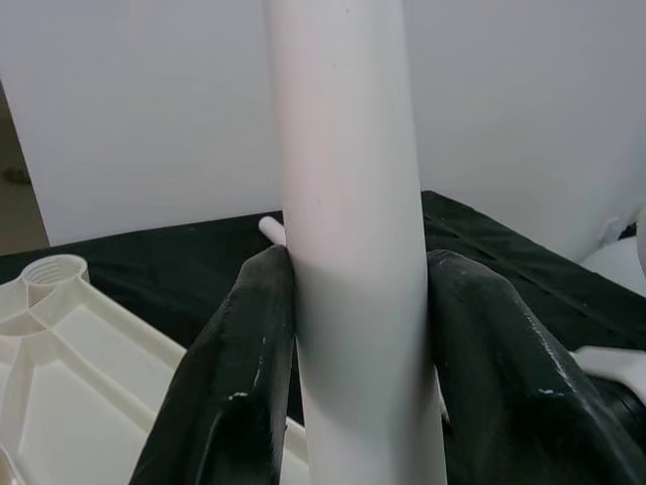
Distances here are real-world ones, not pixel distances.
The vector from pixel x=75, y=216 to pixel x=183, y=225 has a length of 12.9cm.
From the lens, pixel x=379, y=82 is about 7.9cm away.
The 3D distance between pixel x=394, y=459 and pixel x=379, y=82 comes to 7.5cm.
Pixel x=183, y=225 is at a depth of 54.8cm.
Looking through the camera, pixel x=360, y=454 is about 8.5cm away.
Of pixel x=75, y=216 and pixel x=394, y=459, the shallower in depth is pixel x=394, y=459.
